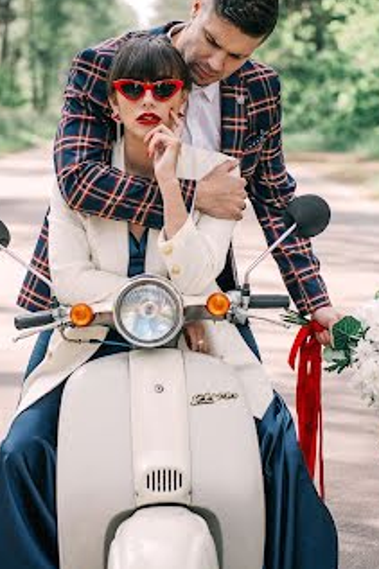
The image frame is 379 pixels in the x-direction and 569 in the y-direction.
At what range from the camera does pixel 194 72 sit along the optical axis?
4.10 meters

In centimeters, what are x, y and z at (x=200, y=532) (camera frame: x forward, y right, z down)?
(370, 2, 56)

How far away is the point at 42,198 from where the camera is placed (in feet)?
77.5

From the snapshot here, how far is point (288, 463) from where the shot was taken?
13.3 feet

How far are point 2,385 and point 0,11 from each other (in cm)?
6914

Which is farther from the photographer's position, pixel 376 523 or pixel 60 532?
pixel 376 523

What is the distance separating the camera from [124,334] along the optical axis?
12.4ft

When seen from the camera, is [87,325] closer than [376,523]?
Yes

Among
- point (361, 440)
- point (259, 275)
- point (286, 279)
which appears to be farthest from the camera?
point (259, 275)

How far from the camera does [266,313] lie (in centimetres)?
1239

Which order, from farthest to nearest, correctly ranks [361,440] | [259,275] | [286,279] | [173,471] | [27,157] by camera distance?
1. [27,157]
2. [259,275]
3. [361,440]
4. [286,279]
5. [173,471]

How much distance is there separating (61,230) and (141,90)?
42cm

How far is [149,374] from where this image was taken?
12.7 feet

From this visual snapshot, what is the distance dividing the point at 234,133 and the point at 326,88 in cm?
4009

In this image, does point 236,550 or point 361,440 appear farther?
point 361,440

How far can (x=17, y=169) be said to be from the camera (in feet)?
106

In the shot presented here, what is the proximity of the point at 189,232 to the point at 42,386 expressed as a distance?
0.55m

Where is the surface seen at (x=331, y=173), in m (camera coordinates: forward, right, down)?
(31.99, 2.77, -2.17)

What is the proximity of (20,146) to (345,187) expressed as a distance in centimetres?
2043

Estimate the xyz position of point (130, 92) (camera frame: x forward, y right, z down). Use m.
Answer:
(3.91, -0.14, -0.46)

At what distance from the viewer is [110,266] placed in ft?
13.2

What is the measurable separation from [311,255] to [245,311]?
2.06 ft

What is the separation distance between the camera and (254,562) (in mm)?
3901
